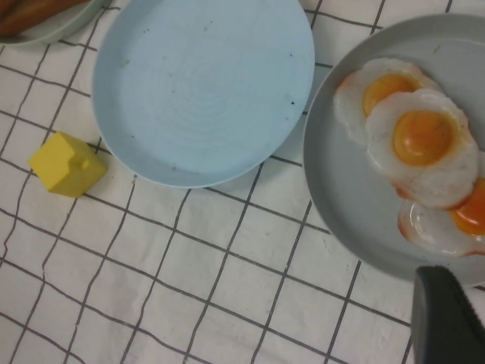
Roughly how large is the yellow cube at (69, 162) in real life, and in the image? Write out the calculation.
Physical size ~ 4.6 cm
Opposite edges: (44, 186), (88, 145)
Apparent size = sqrt((88 - 44)**2 + (186 - 145)**2) = 60 px
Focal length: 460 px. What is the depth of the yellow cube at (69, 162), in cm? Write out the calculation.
Depth = focal length * physical size / apparent size = 460 * 4.6 / 60 = 35.3 cm
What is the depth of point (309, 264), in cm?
33.0
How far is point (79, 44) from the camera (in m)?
0.412
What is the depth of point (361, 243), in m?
0.319
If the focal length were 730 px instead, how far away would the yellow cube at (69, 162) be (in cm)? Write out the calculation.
Depth = focal length * physical size / apparent size = 730 * 4.6 / 60 = 56.0 cm
